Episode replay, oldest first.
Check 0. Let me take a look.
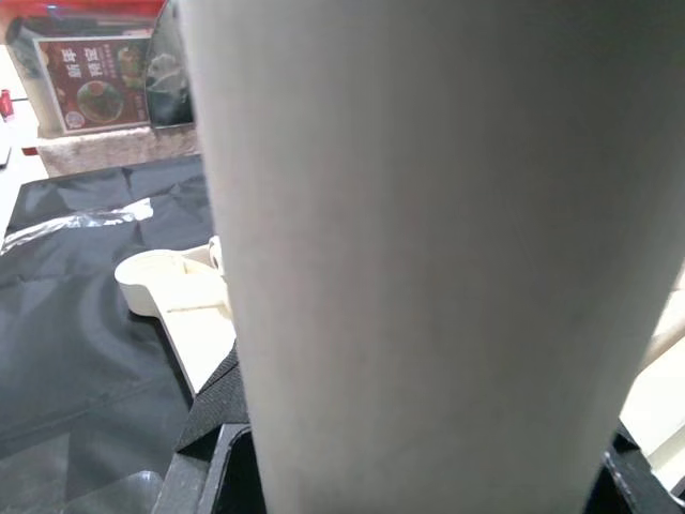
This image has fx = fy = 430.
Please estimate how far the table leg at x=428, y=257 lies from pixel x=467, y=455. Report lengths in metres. 0.028
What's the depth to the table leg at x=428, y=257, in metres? 0.043
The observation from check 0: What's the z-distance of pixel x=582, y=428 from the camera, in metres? 0.054
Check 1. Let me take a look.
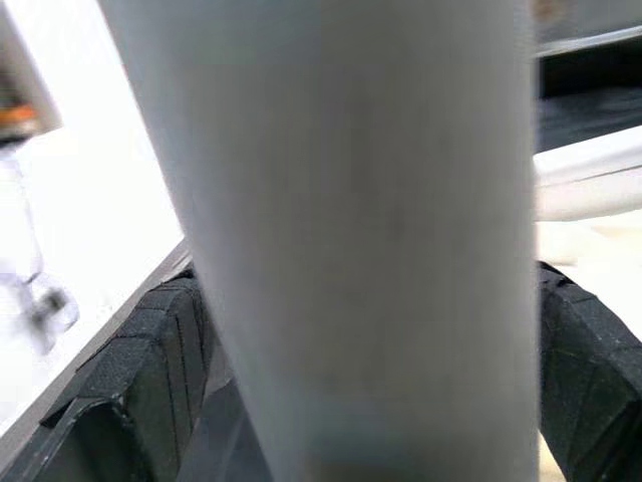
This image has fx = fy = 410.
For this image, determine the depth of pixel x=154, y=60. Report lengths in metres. 0.035
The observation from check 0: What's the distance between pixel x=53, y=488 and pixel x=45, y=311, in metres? 0.189
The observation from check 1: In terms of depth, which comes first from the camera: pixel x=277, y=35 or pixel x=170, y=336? pixel x=277, y=35
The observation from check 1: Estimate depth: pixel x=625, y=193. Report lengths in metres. 0.308
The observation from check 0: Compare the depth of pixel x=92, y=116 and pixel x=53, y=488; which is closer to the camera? pixel x=53, y=488
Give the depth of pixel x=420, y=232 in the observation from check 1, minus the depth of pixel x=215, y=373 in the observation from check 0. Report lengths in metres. -0.045
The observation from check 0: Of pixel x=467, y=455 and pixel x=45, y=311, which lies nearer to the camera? pixel x=467, y=455
